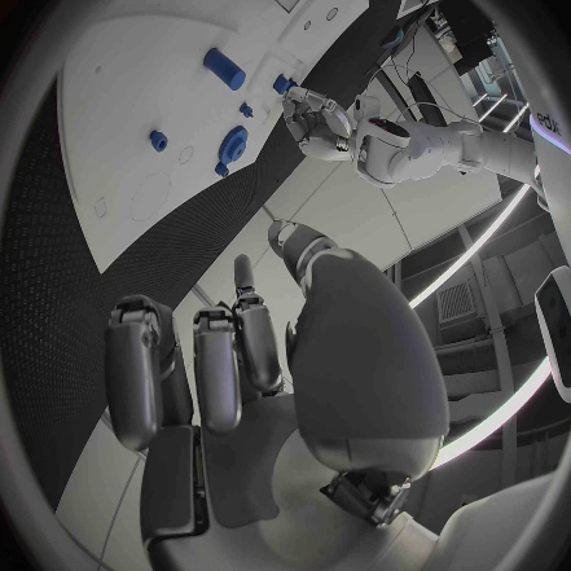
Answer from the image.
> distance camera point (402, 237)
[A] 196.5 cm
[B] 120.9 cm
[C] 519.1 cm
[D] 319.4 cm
[B] 120.9 cm
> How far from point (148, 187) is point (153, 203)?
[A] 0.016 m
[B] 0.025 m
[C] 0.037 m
[C] 0.037 m
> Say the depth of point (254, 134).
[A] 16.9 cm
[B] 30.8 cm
[B] 30.8 cm
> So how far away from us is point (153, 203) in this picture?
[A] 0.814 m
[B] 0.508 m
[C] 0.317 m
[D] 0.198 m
[D] 0.198 m
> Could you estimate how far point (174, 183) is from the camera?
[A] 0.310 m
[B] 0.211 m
[B] 0.211 m
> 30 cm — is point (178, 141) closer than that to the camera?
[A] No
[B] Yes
[B] Yes
